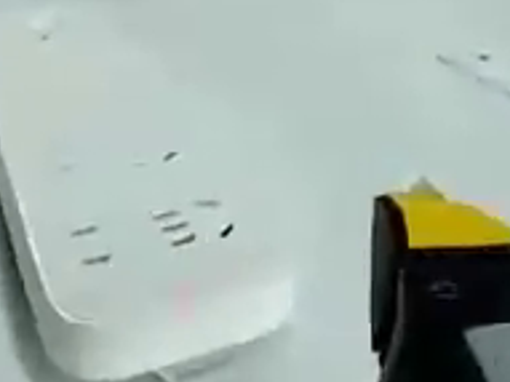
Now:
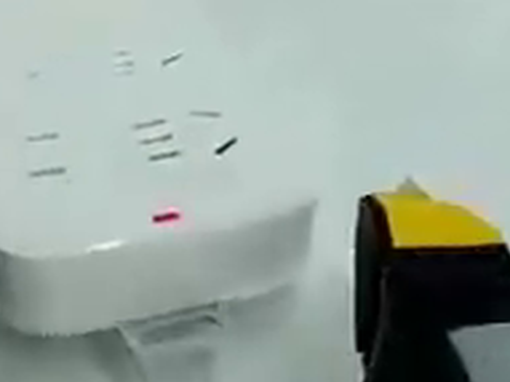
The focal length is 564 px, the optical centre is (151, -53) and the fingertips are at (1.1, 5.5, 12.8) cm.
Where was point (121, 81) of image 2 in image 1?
[137, 174]
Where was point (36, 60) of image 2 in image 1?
[62, 152]
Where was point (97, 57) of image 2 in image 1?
[111, 149]
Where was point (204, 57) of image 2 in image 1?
[197, 143]
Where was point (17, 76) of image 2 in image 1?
[51, 169]
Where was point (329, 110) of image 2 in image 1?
[295, 181]
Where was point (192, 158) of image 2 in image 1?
[204, 241]
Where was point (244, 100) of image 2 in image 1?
[235, 188]
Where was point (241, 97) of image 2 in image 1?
[233, 186]
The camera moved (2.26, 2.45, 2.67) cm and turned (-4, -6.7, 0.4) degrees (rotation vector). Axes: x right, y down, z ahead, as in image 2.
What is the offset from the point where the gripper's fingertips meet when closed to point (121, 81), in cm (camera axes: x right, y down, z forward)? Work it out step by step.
Match in image 1: (137, 174)
Lens distortion: significant, but it mostly cancels in the depth
Corrected for the turn = (137, 174) rotated by (4, 6.7, -0.4) degrees = (204, 130)
Shift in x = 204 - 121 = 83 px
Pixels from centre = 204 - 151 = 53 px
Depth = (focal length · move right - pixels from centre · move ahead) / shift = (564 · 2.26 - 53 · 2.67) / 83 = (1274.64 - 141.51) / 83 = 1133.13 / 83 = 13.7 cm
Right of the camera = (x - centre x) · depth / focal length = (121 - 151) · 13.7 / 564 = -0.7 cm
Down from the camera = (y - centre y) · depth / focal length = (81 - (-53)) · 13.7 / 564 = 3.3 cm
Offset = (right, down, depth) - fingertips = (-0.7, 3.3, 13.7) - (1.1, 5.5, 12.8) = (-1.8, -2.2, 0.9) cm
Between the fingers? no
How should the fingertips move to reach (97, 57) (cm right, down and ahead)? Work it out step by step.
Match in image 1: (111, 149)
Lens distortion: small
Corrected for the turn = (111, 149) rotated by (4, 6.7, -0.4) degrees = (178, 105)
Shift in x = 178 - 97 = 81 px
Pixels from centre = 178 - 151 = 27 px
Depth = (focal length · move right - pixels from centre · move ahead) / shift = (564 · 2.26 - 27 · 2.67) / 81 = (1274.64 - 72.09) / 81 = 1202.55 / 81 = 14.8 cm
Right of the camera = (x - centre x) · depth / focal length = (97 - 151) · 14.8 / 564 = -1.4 cm
Down from the camera = (y - centre y) · depth / focal length = (57 - (-53)) · 14.8 / 564 = 2.9 cm
Offset = (right, down, depth) - fingertips = (-1.4, 2.9, 14.8) - (1.1, 5.5, 12.8) = (-2.5, -2.6, 2.0) cm
Between the fingers? no
